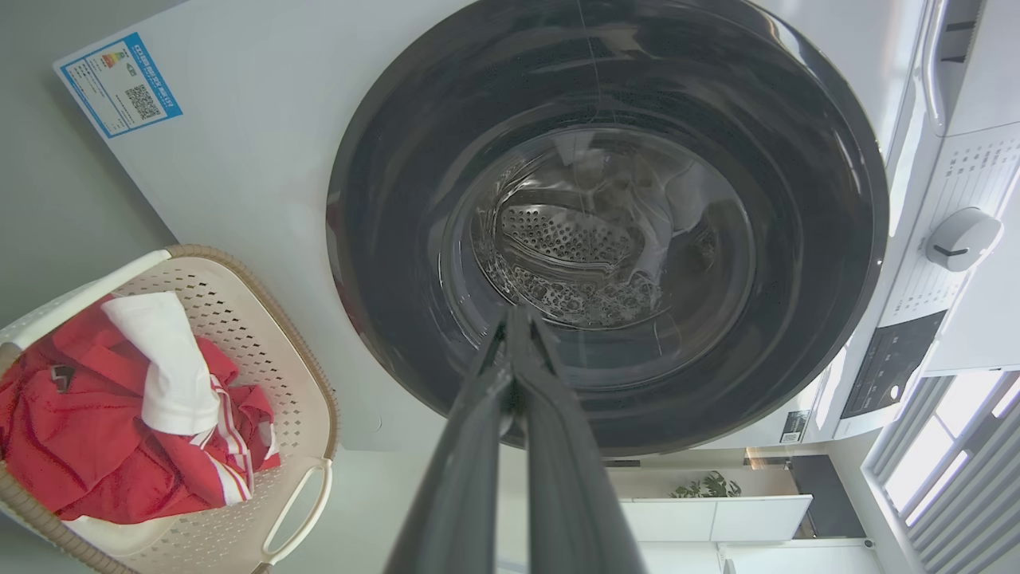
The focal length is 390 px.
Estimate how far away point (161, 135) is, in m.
0.371
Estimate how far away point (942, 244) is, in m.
0.326
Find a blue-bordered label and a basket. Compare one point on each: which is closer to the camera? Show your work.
Blue-bordered label: at (125, 94), depth ≈ 35.2 cm
Basket: at (213, 540), depth ≈ 38.9 cm
Compare the depths: 35.2 < 38.9
Answer: blue-bordered label
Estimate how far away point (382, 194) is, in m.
0.344
